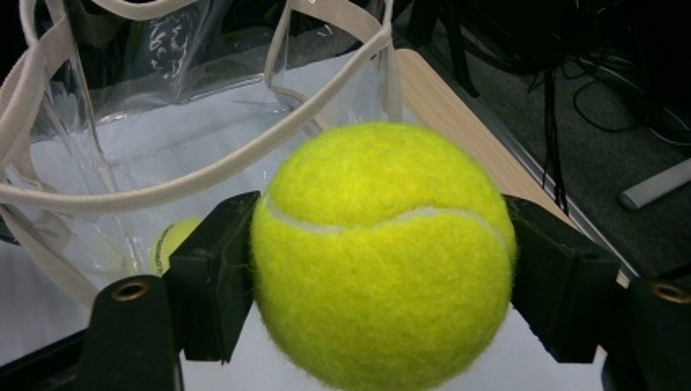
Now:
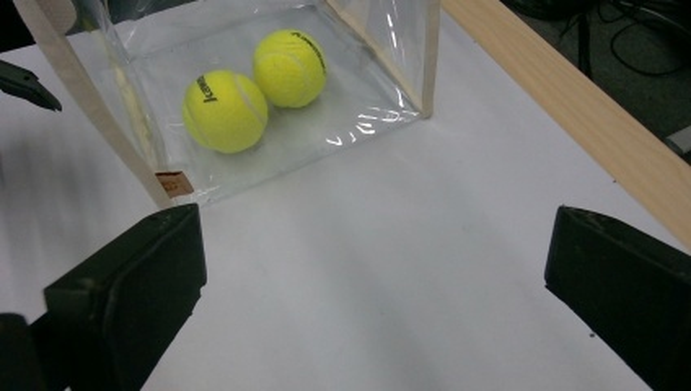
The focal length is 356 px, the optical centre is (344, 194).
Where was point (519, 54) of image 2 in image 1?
[479, 160]
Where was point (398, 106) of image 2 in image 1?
hidden
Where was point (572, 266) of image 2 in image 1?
on the gripper
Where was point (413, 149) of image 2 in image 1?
hidden
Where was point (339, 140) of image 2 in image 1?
hidden
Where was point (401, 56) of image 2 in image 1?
hidden
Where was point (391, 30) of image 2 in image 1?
hidden
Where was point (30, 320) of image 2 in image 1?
out of view
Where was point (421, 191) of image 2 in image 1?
hidden
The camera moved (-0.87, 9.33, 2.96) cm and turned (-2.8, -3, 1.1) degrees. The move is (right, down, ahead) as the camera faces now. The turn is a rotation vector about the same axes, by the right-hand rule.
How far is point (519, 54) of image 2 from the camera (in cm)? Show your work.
Same point in image 1: (479, 160)
Lens distortion: small
Without the rotation = (479, 160) rotated by (2.8, 3, -1.1) degrees = (501, 139)
Parallax in y = 139 - 54 = 85 px
Pixels from centre = 139 - 194 = -55 px
Depth = (focal length * move down - pixels from centre * move ahead) / parallax = (356 * 9.33 - (-55) * 2.96) / 85 = (3321.48 - (-162.8)) / 85 = 3484.28 / 85 = 41.0 cm
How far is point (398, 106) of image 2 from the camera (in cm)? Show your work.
Same point in image 1: hidden, so can't triangulate
Depth: about 34.3 cm
